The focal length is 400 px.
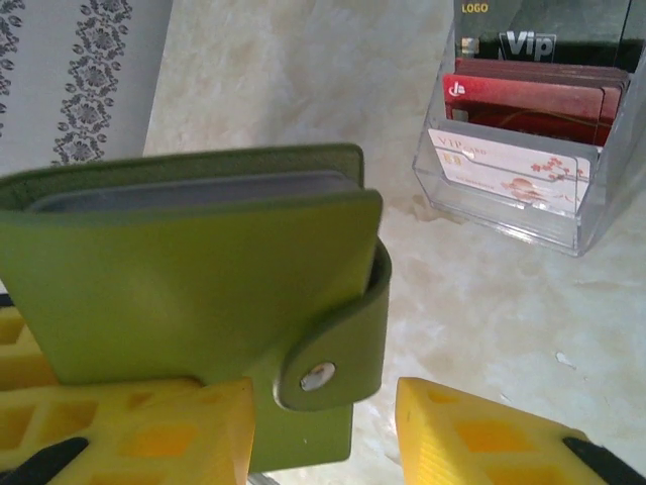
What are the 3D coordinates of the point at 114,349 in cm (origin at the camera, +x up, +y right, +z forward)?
(-2.3, -4.7, 8.8)

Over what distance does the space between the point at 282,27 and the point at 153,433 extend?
459 millimetres

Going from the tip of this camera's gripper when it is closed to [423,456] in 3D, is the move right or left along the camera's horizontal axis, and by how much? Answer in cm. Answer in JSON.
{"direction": "right", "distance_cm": 1.8}

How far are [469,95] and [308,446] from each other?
20.5cm

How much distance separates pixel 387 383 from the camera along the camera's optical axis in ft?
1.002

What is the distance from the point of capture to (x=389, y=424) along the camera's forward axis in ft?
0.984

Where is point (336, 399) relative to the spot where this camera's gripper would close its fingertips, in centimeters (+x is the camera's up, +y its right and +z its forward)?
(-0.8, 0.3, 1.8)

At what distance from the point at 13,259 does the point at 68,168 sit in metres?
0.021

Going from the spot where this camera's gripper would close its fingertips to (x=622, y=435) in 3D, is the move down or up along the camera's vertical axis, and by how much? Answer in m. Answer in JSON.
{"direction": "down", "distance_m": 0.066}

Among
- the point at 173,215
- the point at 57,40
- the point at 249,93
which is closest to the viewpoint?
the point at 173,215

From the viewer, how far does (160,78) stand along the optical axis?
620mm

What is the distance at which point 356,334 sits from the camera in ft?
0.323

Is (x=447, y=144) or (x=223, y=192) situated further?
(x=447, y=144)

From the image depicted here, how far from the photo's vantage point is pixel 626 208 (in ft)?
0.725

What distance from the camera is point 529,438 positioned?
64 millimetres

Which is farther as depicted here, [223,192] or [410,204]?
[410,204]

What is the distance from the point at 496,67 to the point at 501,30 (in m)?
0.021

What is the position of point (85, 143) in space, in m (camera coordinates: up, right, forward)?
(0.163, -0.377, 0.624)

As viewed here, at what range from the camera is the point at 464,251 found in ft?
0.911

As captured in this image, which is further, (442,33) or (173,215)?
(442,33)

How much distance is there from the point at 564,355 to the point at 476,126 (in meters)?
0.143

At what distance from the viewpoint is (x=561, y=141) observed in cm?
19.6

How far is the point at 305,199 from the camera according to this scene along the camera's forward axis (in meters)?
0.075

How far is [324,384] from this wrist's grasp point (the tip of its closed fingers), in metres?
0.013

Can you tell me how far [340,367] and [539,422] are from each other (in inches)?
1.91

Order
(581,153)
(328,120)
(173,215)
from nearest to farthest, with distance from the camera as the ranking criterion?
(173,215), (581,153), (328,120)

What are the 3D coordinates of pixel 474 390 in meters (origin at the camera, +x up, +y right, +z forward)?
(-0.096, 0.101, 0.263)
